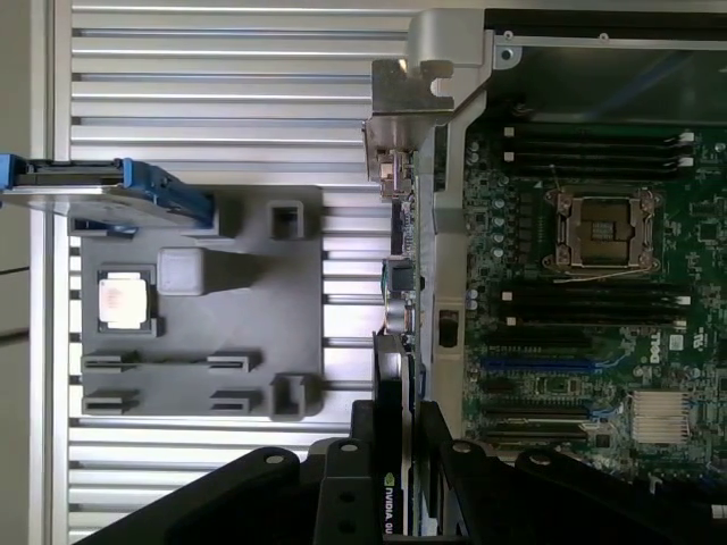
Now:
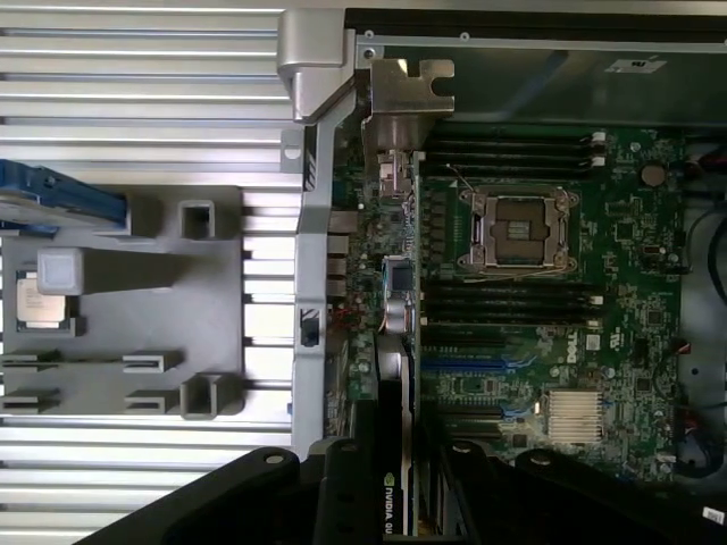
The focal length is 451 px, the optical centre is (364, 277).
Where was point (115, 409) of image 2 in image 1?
[197, 410]
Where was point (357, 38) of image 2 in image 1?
[495, 38]
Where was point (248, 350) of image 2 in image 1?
[327, 351]
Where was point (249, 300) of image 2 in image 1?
[327, 300]
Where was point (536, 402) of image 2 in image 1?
[620, 402]
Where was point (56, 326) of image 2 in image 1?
[137, 326]
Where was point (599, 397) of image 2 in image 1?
[683, 398]
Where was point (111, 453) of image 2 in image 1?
[189, 454]
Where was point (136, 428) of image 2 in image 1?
[214, 429]
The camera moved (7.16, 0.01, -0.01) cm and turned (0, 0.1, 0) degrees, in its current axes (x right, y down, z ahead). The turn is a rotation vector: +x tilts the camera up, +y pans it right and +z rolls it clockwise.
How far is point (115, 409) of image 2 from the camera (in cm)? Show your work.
Same point in image 1: (197, 410)
Lens distortion: small
Without the rotation = (197, 410) rotated by (0, -0.1, 0) degrees = (196, 410)
Disparity in x = 196 - 115 = 81 px
Pixels from centre = 196 - 364 = -168 px
Depth = (focal length * move right - pixels from centre * move ahead) / disparity = (451 * 7.16 - (-168) * (-0.01)) / 81 = (3229.16 - 1.68) / 81 = 3227.48 / 81 = 39.8 cm
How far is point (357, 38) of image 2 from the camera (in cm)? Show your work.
Same point in image 1: (495, 38)
Lens distortion: small
Without the rotation = (495, 38) rotated by (0, -0.1, 0) degrees = (494, 38)
Disparity in x = 494 - 357 = 137 px
Pixels from centre = 494 - 364 = 130 px
Depth = (focal length * move right - pixels from centre * move ahead) / disparity = (451 * 7.16 - 130 * (-0.01)) / 137 = (3229.16 - (-1.3)) / 137 = 3230.46 / 137 = 23.6 cm
